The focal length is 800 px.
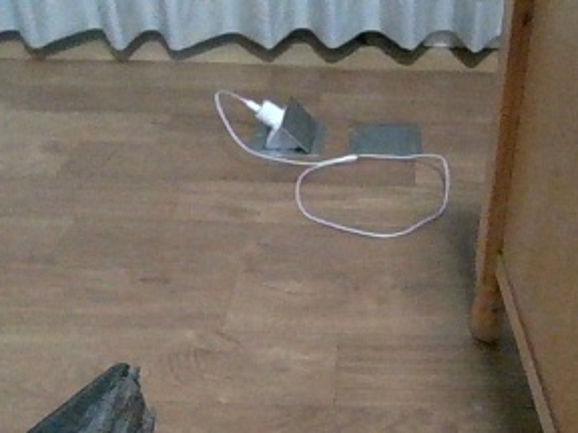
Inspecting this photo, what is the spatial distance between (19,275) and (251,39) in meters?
0.78

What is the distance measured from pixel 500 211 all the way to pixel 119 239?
0.54 meters

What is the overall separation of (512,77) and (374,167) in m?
0.58

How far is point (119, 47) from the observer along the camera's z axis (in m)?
1.64

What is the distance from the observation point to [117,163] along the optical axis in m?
1.29

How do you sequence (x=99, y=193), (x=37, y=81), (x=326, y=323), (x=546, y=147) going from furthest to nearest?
(x=37, y=81)
(x=99, y=193)
(x=326, y=323)
(x=546, y=147)

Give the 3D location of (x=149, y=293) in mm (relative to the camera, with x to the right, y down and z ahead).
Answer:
(-168, 95, 1004)

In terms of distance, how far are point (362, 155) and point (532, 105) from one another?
648 millimetres

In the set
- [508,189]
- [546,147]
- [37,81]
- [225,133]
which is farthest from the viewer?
[37,81]

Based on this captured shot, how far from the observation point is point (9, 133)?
4.520 feet

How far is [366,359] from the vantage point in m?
0.89

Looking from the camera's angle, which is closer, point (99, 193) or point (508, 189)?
point (508, 189)

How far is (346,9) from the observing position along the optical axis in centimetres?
157.7

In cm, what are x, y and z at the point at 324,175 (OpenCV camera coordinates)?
(5.6, -6.3, 124.1)

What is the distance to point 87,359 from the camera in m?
0.91

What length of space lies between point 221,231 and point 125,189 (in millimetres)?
187

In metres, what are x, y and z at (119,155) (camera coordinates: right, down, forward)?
(-0.263, -0.096, 1.306)

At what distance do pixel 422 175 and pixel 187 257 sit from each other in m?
0.40

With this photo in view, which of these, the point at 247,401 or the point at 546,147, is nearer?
the point at 546,147

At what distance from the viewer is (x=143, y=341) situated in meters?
0.93

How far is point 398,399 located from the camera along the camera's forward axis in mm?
832

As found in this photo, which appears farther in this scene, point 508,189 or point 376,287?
point 376,287

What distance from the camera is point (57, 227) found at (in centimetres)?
113.4
